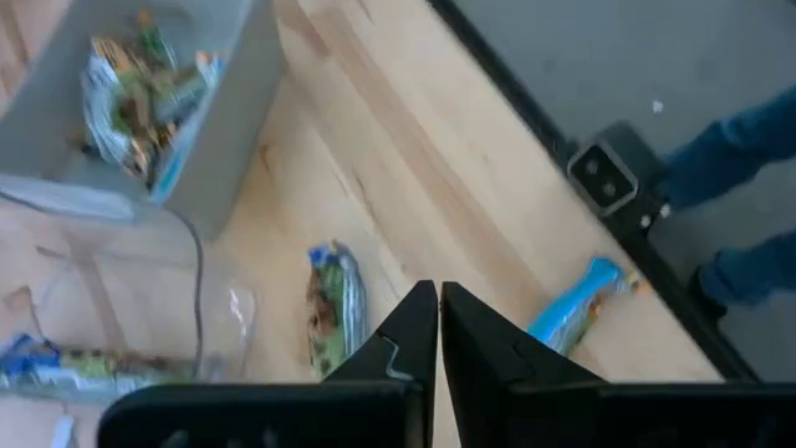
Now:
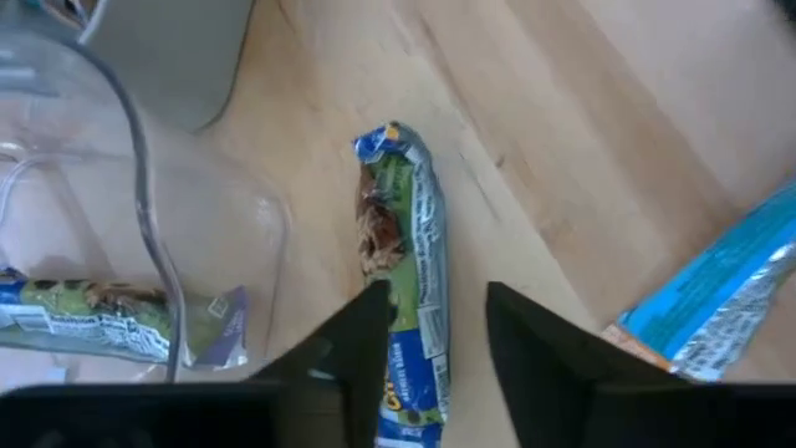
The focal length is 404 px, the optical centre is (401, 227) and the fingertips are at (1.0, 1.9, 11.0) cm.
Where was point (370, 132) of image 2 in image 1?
[319, 247]
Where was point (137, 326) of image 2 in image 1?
[142, 383]
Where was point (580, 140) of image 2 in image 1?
[456, 255]
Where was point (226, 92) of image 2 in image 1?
[227, 216]
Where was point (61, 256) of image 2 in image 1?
[86, 332]
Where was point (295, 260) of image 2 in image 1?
[261, 331]
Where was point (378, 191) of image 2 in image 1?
[322, 285]
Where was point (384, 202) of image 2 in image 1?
[325, 292]
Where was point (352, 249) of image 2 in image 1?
[302, 324]
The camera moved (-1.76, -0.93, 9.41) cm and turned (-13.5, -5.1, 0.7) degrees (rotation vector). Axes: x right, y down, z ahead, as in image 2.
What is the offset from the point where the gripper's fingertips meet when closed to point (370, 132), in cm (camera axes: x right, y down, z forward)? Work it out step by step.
Same point in image 1: (319, 247)
Lens distortion: small
Corrected for the turn = (319, 247) rotated by (13.5, 5.1, -0.7) degrees = (355, 152)
Disparity in y = 152 − 132 = 20 px
Pixels from centre = 152 − 227 = -75 px
Depth = (focal length × move down − pixels from centre × move ahead) / disparity = (404 × (-0.93) − (-75) × 9.41) / 20 = (-375.72 − (-705.75)) / 20 = 330.03 / 20 = 16.5 cm
Right of the camera = (x − centre x) × depth / focal length = (370 − 401) × 16.5 / 404 = -1.3 cm
Down from the camera = (y − centre y) × depth / focal length = (132 − 227) × 16.5 / 404 = -3.9 cm
Offset = (right, down, depth) − fingertips = (-1.3, -3.9, 16.5) − (1.0, 1.9, 11.0) = (-2.3, -5.8, 5.5) cm
Between the fingers? no
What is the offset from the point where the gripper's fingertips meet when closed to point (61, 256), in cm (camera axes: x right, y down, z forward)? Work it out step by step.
Same point in image 1: (86, 332)
Lens distortion: small
Corrected for the turn = (86, 332) rotated by (13.5, 5.1, -0.7) degrees = (149, 234)
Disparity in x = 149 − 61 = 88 px
Pixels from centre = 149 − 401 = -252 px
Depth = (focal length × move right − pixels from centre × move ahead) / disparity = (404 × (-1.76) − (-252) × 9.41) / 88 = (-711.04 − (-2371.32)) / 88 = 1660.28 / 88 = 18.9 cm
Right of the camera ≈ -16.1 cm
Down from the camera ≈ 1.4 cm
Offset = (right, down, depth) − fingertips = (-16.1, 1.4, 18.9) − (1.0, 1.9, 11.0) = (-17.1, -0.5, 7.9) cm
Between the fingers? no
